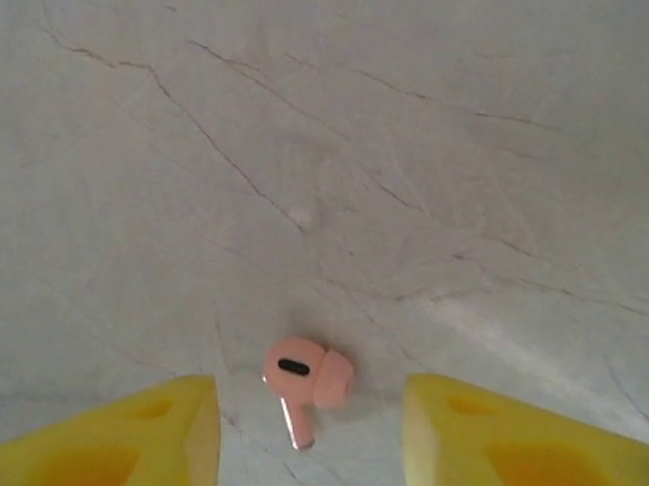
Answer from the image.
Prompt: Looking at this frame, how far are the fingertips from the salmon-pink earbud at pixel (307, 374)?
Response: about 5.8 centimeters

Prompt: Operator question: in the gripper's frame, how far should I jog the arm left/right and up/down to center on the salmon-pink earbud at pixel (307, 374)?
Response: 0.1 centimeters right / 3.7 centimeters down

